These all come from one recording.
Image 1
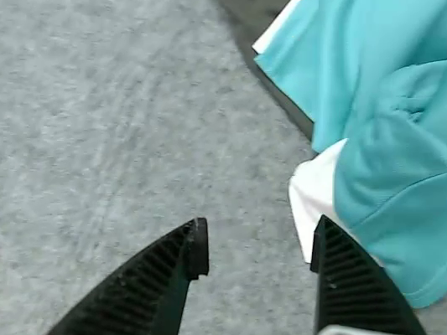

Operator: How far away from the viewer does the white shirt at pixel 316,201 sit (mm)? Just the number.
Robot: 238
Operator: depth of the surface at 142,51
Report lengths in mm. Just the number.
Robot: 261
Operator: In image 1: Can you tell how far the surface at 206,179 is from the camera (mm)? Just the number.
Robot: 257
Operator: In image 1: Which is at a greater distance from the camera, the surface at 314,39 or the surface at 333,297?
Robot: surface at 314,39
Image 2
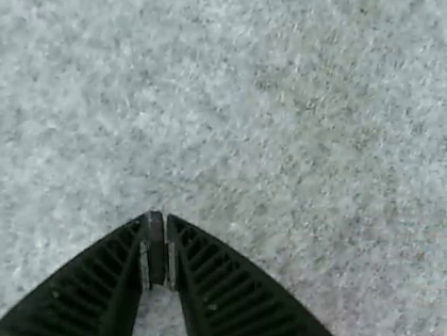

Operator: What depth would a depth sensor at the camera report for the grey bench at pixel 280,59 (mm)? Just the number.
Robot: 137
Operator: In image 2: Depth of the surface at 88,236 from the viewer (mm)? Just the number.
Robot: 127
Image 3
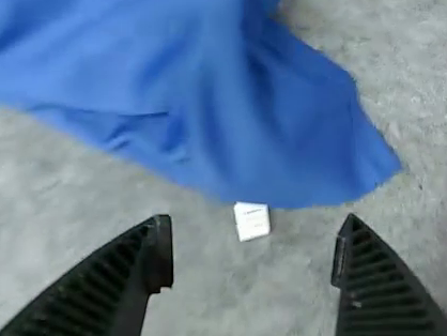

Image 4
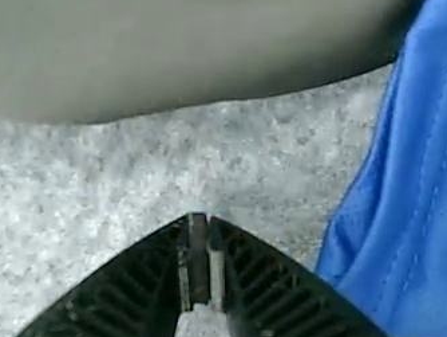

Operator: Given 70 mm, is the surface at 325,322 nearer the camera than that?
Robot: no
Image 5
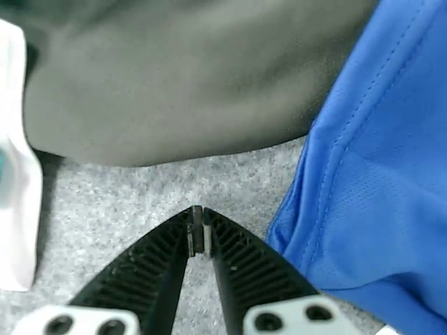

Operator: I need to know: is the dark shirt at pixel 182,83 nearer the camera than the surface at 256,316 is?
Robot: no
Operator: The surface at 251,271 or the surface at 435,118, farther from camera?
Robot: surface at 435,118
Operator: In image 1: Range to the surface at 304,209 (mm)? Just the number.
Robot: 244
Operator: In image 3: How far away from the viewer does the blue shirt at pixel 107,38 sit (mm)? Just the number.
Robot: 223
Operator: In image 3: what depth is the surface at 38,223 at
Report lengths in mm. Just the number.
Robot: 220
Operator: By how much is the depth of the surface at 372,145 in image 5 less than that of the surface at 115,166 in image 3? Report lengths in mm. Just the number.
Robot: 95
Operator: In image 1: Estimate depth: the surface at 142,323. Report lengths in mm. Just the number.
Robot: 84
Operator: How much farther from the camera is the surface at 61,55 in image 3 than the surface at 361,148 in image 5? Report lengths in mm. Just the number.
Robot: 92
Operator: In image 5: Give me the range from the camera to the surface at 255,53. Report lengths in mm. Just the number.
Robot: 124
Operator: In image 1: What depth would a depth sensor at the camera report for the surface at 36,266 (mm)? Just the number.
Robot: 251
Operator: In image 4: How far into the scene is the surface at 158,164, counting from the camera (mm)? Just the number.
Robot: 131
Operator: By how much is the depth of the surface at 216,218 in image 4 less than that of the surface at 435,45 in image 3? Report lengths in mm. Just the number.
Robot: 117
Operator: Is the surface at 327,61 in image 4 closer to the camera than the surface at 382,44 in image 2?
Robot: yes
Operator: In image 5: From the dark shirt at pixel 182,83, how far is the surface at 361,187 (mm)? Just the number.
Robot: 84
